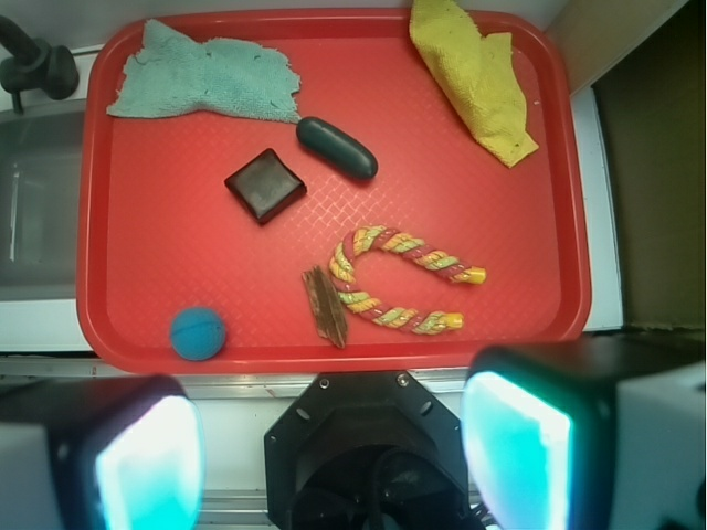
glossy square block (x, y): (x=264, y=186)
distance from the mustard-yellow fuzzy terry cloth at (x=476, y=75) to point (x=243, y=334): 10.8 in
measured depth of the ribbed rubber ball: 10.3 in
